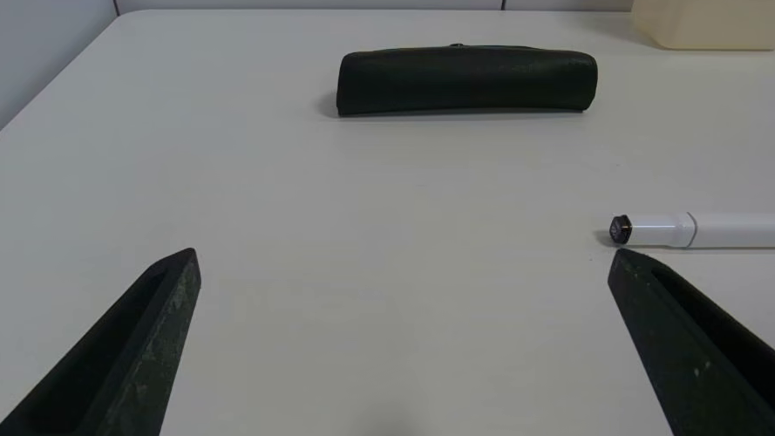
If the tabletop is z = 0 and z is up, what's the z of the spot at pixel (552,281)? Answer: 0 mm
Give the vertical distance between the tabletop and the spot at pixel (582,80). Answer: 24 mm
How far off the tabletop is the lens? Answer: 174 mm
